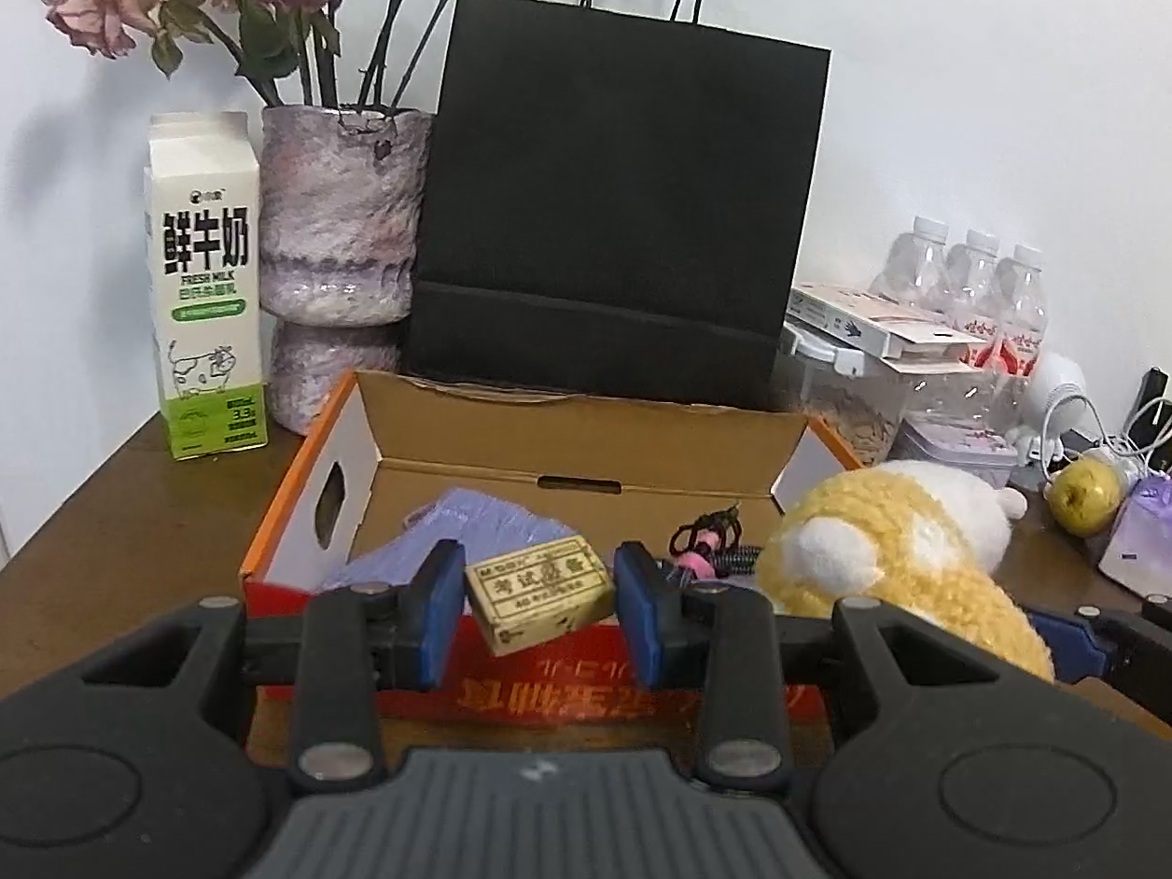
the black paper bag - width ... 0.249 m
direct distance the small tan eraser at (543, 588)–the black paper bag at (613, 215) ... 0.340 m
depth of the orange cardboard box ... 0.461 m
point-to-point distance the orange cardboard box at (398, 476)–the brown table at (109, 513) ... 0.197 m
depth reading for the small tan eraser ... 0.147 m
